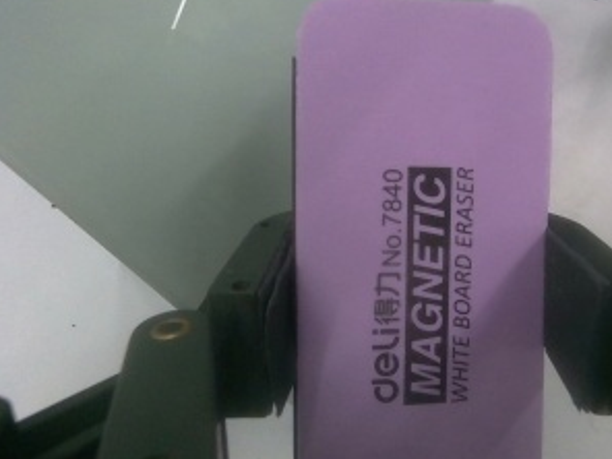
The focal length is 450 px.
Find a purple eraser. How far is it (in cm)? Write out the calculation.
Pixel: (422, 164)
Edges: (296, 231), (544, 231)
Apparent size = 544 − 296 = 248 px
Actual size ≈ 4.4 cm
Depth = focal length × actual size / apparent size = 450 × 4.4 / 248 = 8.0 cm
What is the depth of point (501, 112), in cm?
8.0
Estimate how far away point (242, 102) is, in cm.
12.8
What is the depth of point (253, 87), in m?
0.130
